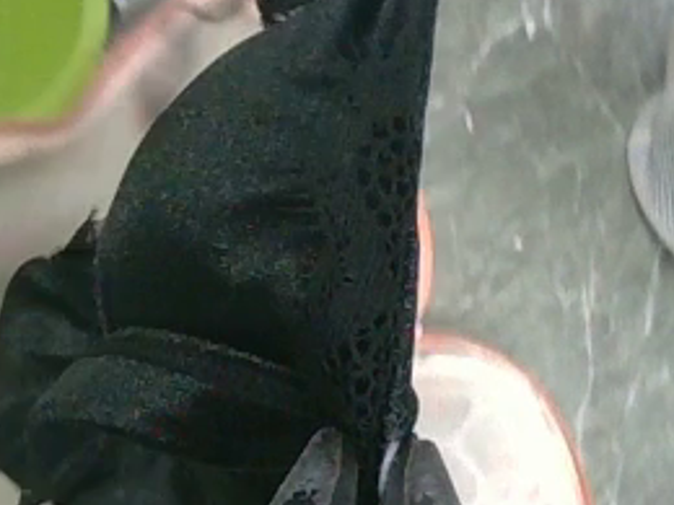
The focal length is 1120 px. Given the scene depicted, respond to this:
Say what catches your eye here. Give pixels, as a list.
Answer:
- lace (270, 247)

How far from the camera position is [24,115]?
37.0 centimetres

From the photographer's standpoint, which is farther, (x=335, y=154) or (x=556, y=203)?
(x=556, y=203)

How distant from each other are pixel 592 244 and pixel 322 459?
1.624ft

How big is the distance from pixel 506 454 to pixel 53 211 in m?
0.231

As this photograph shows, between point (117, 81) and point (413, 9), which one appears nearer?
point (413, 9)

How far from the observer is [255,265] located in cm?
15.2

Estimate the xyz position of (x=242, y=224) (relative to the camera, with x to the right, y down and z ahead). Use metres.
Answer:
(-0.012, -0.004, 0.154)

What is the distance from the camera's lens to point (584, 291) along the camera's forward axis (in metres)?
0.590

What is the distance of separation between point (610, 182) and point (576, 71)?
0.212 feet

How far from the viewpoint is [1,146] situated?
1.176ft

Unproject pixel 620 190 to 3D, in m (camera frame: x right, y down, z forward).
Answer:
(0.160, -0.035, 0.619)

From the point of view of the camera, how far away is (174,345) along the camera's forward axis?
0.521 feet

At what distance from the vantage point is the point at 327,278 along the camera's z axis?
0.147m

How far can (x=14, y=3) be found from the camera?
0.441 meters

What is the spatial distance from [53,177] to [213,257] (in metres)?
0.242

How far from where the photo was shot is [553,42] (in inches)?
24.19

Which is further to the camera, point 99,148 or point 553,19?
point 553,19
